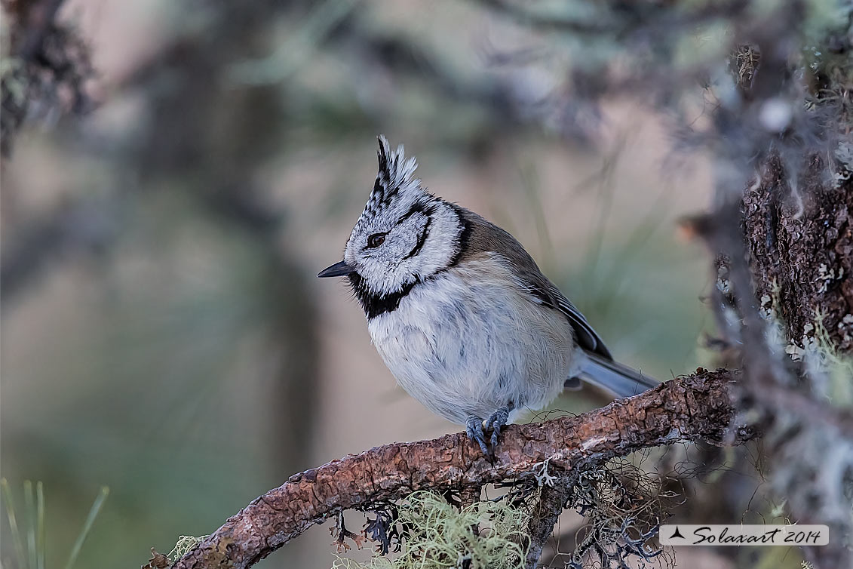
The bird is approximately 47 millimetres in width.
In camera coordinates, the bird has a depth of 282 millimetres.
